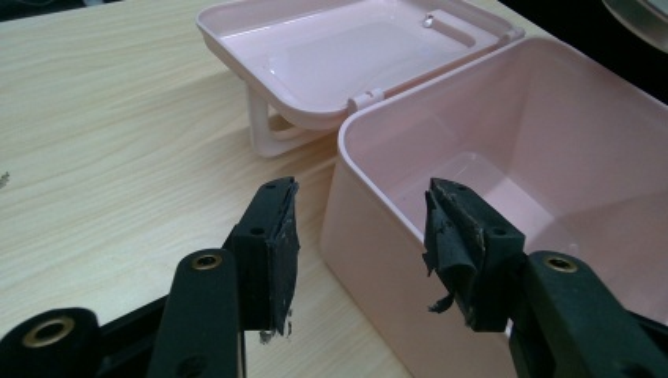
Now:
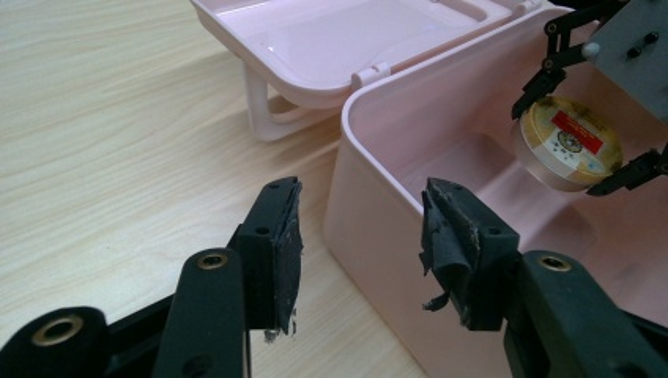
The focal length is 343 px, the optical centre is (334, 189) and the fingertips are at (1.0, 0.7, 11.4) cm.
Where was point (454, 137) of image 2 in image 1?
[445, 156]
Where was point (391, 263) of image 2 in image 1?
[385, 275]
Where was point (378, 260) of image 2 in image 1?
[373, 272]
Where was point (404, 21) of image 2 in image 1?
[397, 46]
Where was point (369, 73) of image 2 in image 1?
[364, 98]
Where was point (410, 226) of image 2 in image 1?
[401, 239]
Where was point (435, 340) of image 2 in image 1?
[428, 349]
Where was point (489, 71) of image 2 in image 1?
[477, 95]
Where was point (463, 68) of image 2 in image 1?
[453, 93]
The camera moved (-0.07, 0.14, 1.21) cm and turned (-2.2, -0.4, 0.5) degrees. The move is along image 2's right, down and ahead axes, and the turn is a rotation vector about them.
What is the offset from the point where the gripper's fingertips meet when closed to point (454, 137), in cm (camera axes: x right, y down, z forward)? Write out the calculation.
In image 1: (445, 156)
Lens distortion: small
Without the rotation = (445, 156) rotated by (2.2, 0.4, -0.5) degrees = (448, 142)
Disparity in x = 448 - 454 = -6 px, too small to triangulate
Depth ≈ 31.2 cm
Right of the camera = (x - centre x) × depth / focal length = (454 - 334) × 31.2 / 343 = 10.9 cm
Down from the camera = (y - centre y) × depth / focal length = (137 - 189) × 31.2 / 343 = -4.7 cm
From the fingertips = (right, down, depth) - fingertips = (10.9, -4.7, 31.2) - (1.0, 0.7, 11.4) = (9.9, -5.4, 19.8) cm
Between the fingers? no
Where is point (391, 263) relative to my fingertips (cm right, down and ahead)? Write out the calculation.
In image 1: (385, 275)
Lens distortion: small
Without the rotation = (385, 275) rotated by (2.2, 0.4, -0.5) degrees = (388, 261)
Disparity in x = 388 - 391 = -3 px, too small to triangulate
Depth ≈ 17.7 cm
Right of the camera = (x - centre x) × depth / focal length = (391 - 334) × 17.7 / 343 = 2.9 cm
Down from the camera = (y - centre y) × depth / focal length = (263 - 189) × 17.7 / 343 = 3.8 cm
From the fingertips = (right, down, depth) - fingertips = (2.9, 3.8, 17.7) - (1.0, 0.7, 11.4) = (1.9, 3.1, 6.3) cm
Between the fingers? no
